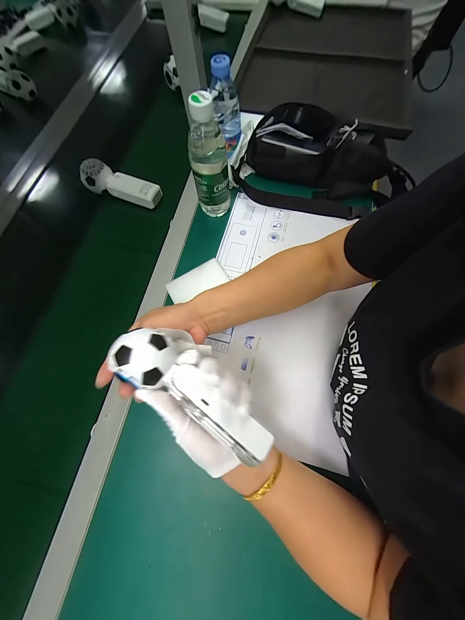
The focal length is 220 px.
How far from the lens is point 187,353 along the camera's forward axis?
0.215 m

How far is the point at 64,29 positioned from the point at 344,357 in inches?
54.06

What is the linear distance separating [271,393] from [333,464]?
119 mm

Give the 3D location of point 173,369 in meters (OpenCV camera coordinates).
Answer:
(-0.057, 0.058, 0.217)

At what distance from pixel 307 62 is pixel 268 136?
1.405 ft

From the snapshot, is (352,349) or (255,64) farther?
(255,64)

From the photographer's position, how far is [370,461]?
18.9 cm

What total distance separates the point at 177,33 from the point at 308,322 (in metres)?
0.479

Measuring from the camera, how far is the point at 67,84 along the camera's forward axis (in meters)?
0.867

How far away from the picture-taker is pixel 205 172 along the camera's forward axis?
0.356 metres

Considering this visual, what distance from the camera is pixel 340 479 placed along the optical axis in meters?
0.296

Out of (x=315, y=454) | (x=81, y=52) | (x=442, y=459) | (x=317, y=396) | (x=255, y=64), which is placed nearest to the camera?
(x=442, y=459)

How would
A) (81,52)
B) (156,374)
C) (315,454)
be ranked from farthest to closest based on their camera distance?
1. (81,52)
2. (315,454)
3. (156,374)

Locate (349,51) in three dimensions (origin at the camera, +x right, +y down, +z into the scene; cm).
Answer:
(31.5, -69.7, 60.4)

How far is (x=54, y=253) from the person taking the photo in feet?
3.390

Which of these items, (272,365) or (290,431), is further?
(272,365)

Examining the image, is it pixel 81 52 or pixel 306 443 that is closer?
pixel 306 443

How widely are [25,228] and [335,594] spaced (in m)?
1.364

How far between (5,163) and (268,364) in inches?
44.31

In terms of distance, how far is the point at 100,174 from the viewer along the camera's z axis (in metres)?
0.462

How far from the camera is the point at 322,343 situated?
0.377m

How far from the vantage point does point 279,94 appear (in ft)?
2.320

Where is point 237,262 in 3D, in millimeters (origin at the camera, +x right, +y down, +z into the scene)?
(9, -87, 415)
